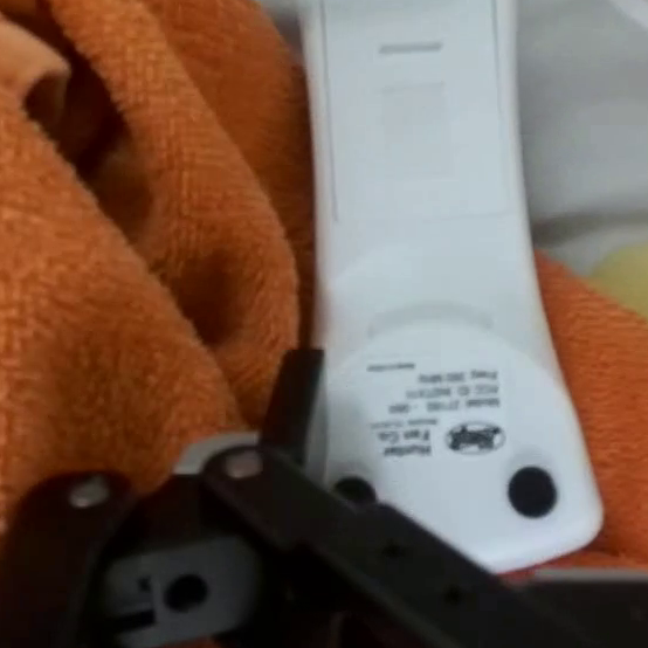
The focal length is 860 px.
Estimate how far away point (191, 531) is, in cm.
11.1
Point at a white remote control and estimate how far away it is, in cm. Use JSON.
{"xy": [455, 434], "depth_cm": 15.8}
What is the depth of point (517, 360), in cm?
16.3
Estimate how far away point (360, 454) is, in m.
0.157
